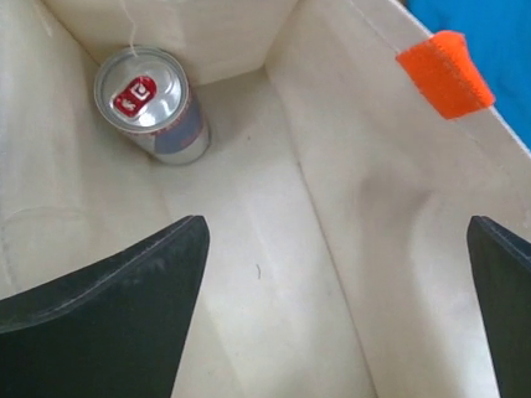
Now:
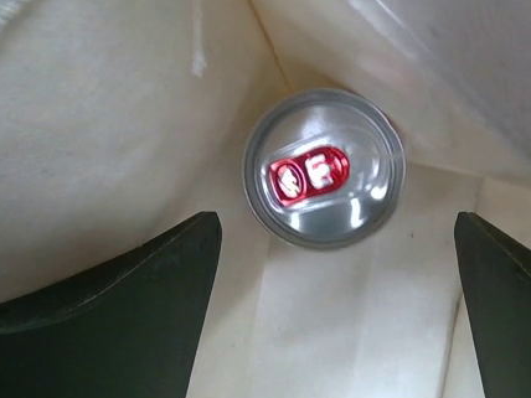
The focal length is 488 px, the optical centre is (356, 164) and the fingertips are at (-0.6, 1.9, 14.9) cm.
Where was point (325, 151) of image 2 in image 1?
[138, 80]
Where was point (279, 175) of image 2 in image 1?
[121, 103]
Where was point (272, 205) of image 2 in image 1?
[126, 120]
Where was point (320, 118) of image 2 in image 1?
[127, 66]
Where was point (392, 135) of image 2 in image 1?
[170, 59]
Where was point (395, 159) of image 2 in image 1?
[177, 70]
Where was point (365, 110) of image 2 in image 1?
[147, 52]
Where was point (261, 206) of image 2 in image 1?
[120, 123]
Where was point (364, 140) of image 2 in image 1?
[156, 66]
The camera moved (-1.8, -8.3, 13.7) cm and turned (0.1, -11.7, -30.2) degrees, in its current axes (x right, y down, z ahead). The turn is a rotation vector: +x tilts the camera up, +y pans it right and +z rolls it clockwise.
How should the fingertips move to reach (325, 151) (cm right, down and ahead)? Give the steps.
In image 1: (138, 80)
Lens distortion: small
With the camera's turn undone = (138, 80) rotated by (-0.1, 11.7, 30.2) degrees = (311, 17)
Parallax in y = 17 - 151 = -134 px
Pixels from centre = 17 - 164 = -147 px
Depth = (focal length · move down - pixels from centre · move ahead) / parallax = (488 · (-8.3) - (-147) · 13.7) / (-134) = (-4050.4 - (-2013.9)) / (-134) = -2036.5 / (-134) = 15.2 cm
Right of the camera = (x - centre x) · depth / focal length = (325 - 356) · 15.2 / 488 = -1.0 cm
Down from the camera = (y - centre y) · depth / focal length = (151 - 164) · 15.2 / 488 = -0.4 cm
Offset = (right, down, depth) - fingertips = (-1.0, -0.4, 15.2) - (-0.6, 1.9, 14.9) = (-0.4, -2.3, 0.3) cm
Between the fingers? no
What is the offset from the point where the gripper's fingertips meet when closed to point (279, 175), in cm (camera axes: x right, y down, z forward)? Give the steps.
In image 1: (121, 103)
Lens distortion: small
With the camera's turn undone = (121, 103) rotated by (-0.1, 11.7, 30.2) degrees = (287, 29)
Parallax in y = 29 - 175 = -146 px
Pixels from centre = 29 - 164 = -135 px
Depth = (focal length · move down - pixels from centre · move ahead) / parallax = (488 · (-8.3) - (-135) · 13.7) / (-146) = (-4050.4 - (-1849.5)) / (-146) = -2200.9 / (-146) = 15.1 cm
Right of the camera = (x - centre x) · depth / focal length = (279 - 356) · 15.1 / 488 = -2.4 cm
Down from the camera = (y - centre y) · depth / focal length = (175 - 164) · 15.1 / 488 = 0.3 cm
Offset = (right, down, depth) - fingertips = (-2.4, 0.3, 15.1) - (-0.6, 1.9, 14.9) = (-1.8, -1.6, 0.2) cm
Between the fingers? maybe
